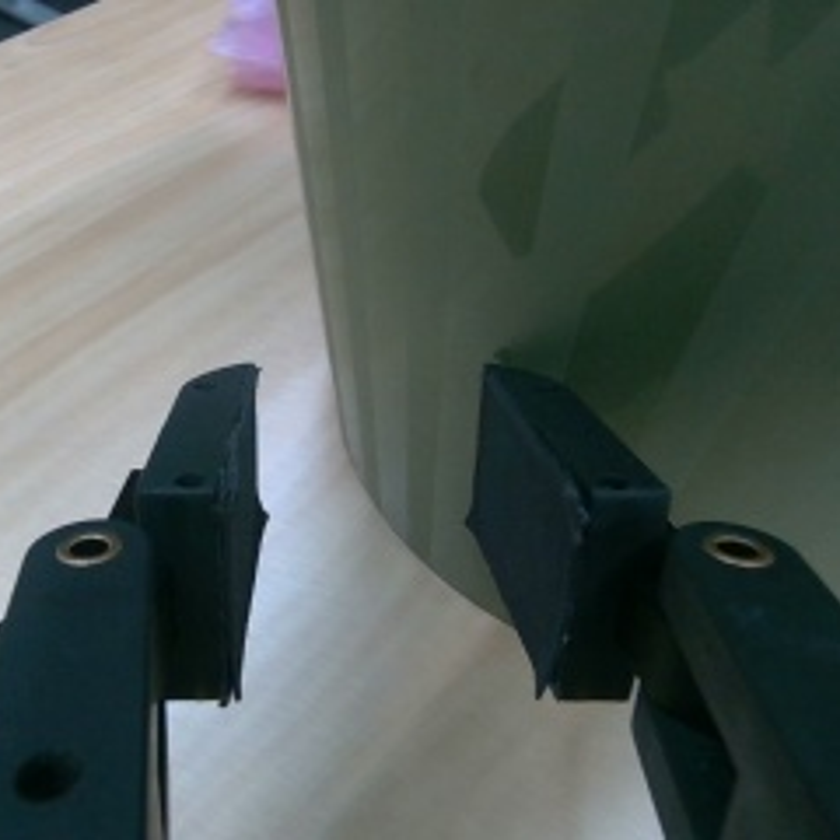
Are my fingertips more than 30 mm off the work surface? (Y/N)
Y
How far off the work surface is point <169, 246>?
About 0 mm
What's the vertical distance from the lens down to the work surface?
About 153 mm
